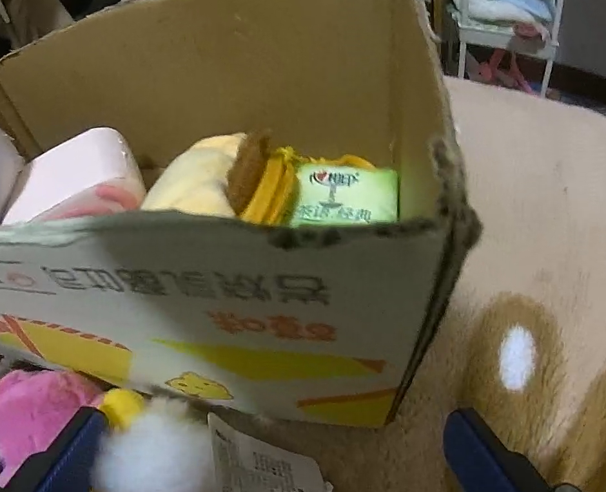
**I'd like to know which is nearer the camera: point [356, 30] or point [507, 84].**
point [356, 30]

**distance camera point [364, 455]
Give it in m. Digits only.**
0.130

**camera to point [376, 420] distance pls
Give it in m. Digits only.**
0.123

**Camera distance of point [273, 283]? Give it in m. Digits only.**
0.060

